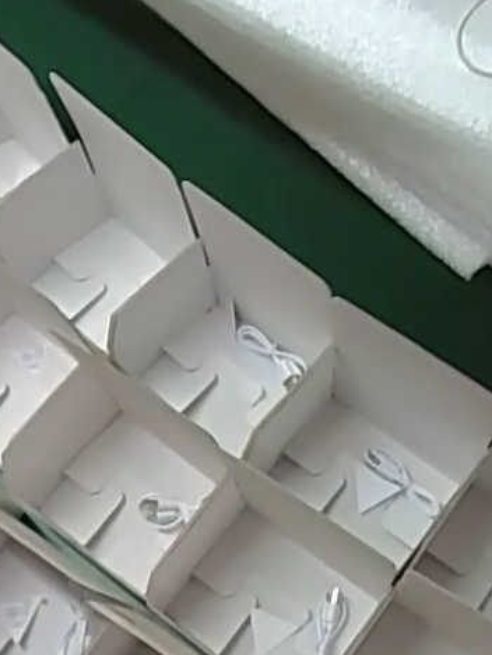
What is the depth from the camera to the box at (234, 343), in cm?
67.8
